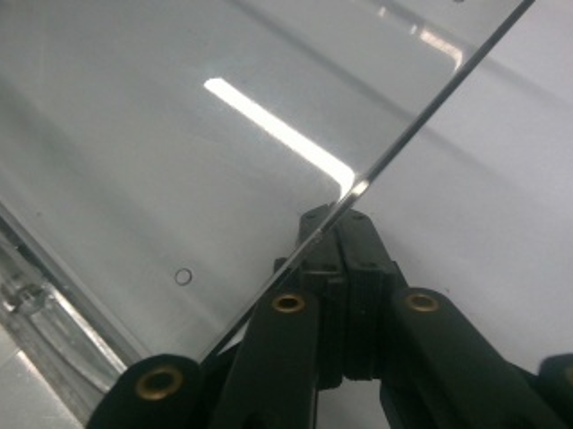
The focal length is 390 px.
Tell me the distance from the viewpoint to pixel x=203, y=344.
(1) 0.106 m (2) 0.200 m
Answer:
(1) 0.106 m
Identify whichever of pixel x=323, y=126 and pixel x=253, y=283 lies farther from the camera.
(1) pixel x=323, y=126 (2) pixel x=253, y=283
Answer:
(1) pixel x=323, y=126
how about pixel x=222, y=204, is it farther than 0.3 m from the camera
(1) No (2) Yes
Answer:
(1) No
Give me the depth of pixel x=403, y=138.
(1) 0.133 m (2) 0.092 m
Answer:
(1) 0.133 m
